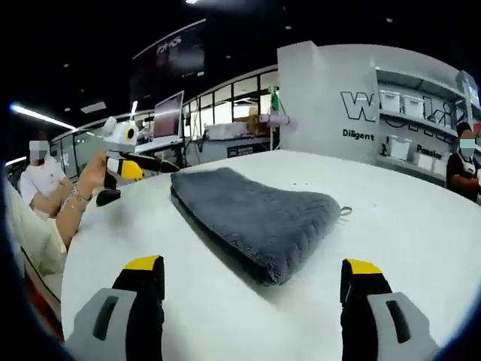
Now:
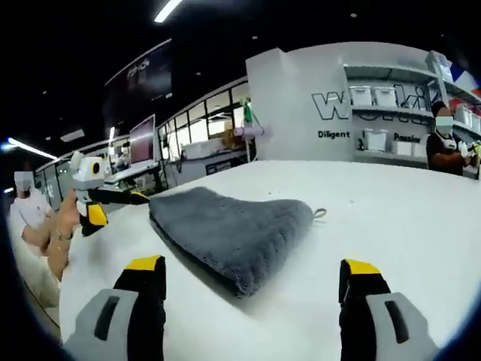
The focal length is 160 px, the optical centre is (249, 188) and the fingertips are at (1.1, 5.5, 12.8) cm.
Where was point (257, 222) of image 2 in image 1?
[289, 212]
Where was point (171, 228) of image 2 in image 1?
[197, 206]
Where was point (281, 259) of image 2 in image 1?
[310, 251]
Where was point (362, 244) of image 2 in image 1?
[382, 248]
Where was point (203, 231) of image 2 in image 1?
[230, 214]
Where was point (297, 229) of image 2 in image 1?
[328, 224]
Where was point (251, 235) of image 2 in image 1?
[282, 224]
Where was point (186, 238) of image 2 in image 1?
[213, 219]
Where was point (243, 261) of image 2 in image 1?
[278, 249]
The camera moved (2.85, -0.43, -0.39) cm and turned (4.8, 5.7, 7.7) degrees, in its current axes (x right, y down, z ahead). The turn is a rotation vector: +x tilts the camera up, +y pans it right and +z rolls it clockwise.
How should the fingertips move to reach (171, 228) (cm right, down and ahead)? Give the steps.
Match in image 1: (197, 206)
Lens distortion: too large to triangulate
Estimated depth ≈ 25.1 cm
Right of the camera ≈ -13.6 cm
Down from the camera ≈ 7.0 cm
From the fingertips = (right, down, depth) - fingertips = (-13.6, 7.0, 25.1) - (1.1, 5.5, 12.8) = (-14.7, 1.5, 12.3) cm
If I closed now, would that point be between the fingertips? no
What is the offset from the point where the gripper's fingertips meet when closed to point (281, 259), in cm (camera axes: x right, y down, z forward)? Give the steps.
Match in image 1: (310, 251)
Lens distortion: too large to triangulate
Estimated depth ≈ 17.2 cm
Right of the camera ≈ 3.8 cm
Down from the camera ≈ 8.3 cm
From the fingertips = (right, down, depth) - fingertips = (3.8, 8.3, 17.2) - (1.1, 5.5, 12.8) = (2.7, 2.8, 4.4) cm
If I closed now, would that point be between the fingertips? no
